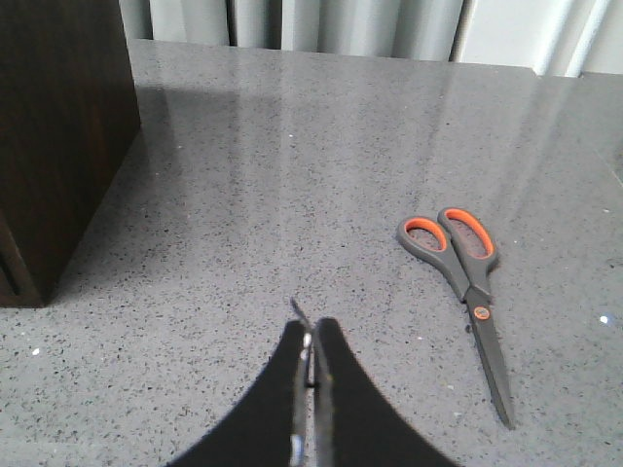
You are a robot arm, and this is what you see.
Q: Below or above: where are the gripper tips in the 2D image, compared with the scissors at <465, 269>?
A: below
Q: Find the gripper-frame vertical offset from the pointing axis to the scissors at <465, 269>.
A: down 9.4 cm
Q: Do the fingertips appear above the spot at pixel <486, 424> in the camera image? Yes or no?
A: yes
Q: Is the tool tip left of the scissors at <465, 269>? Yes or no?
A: yes
